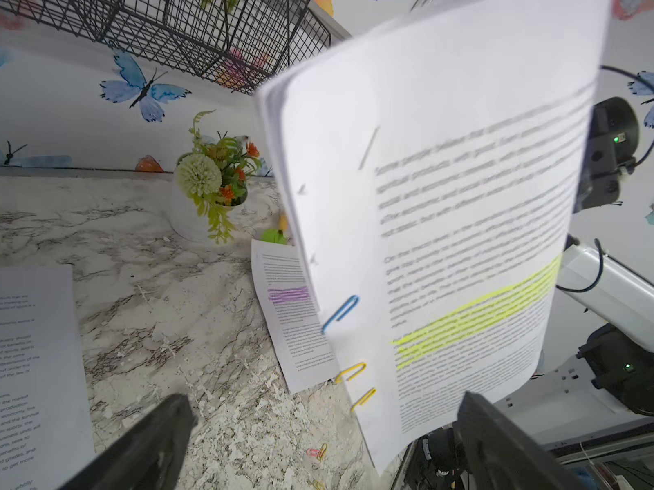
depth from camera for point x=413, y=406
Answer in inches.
7.3 inches
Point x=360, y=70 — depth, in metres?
0.077 metres
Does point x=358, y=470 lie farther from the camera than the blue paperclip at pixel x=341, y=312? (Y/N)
Y
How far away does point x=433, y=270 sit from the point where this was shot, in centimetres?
12.9 centimetres
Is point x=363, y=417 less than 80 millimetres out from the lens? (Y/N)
N
